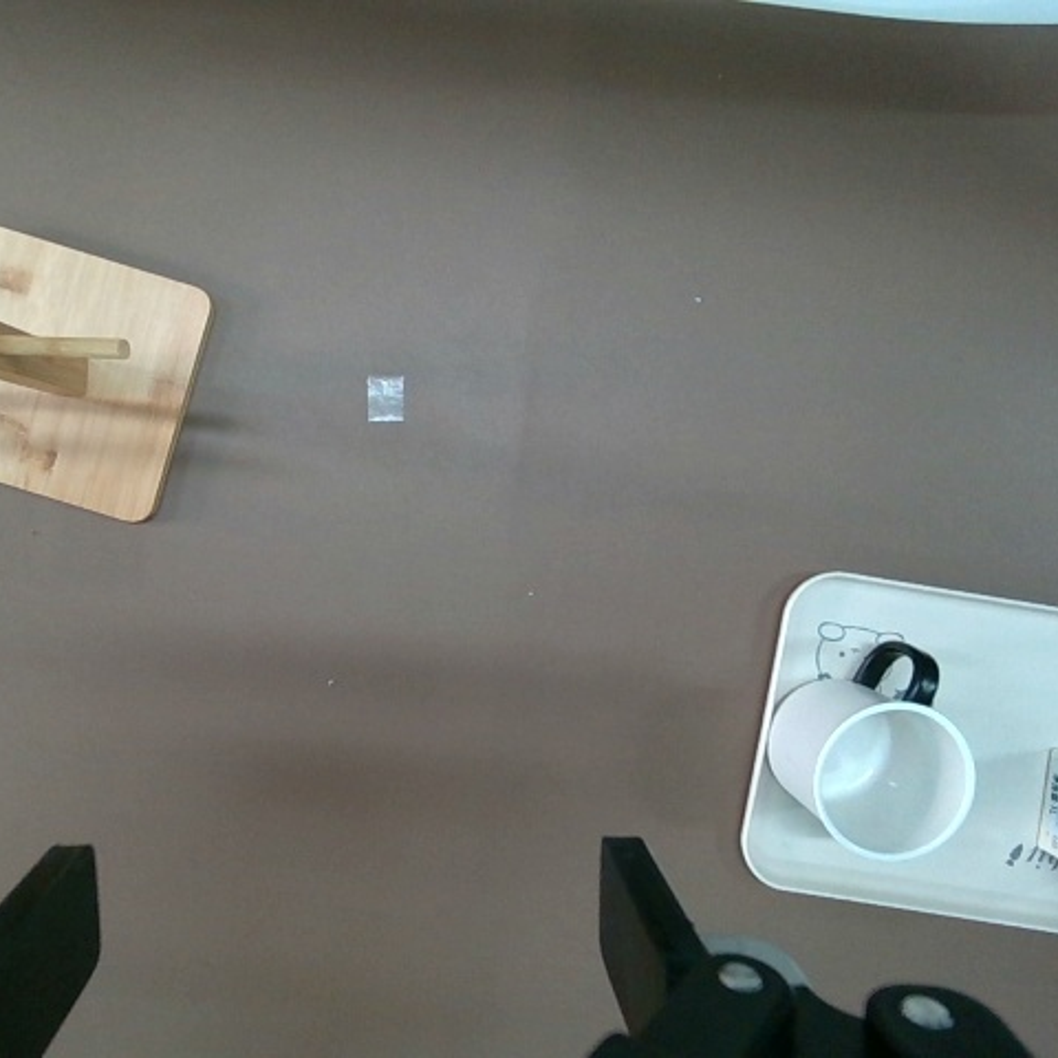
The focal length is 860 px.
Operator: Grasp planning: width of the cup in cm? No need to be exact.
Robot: 10 centimeters
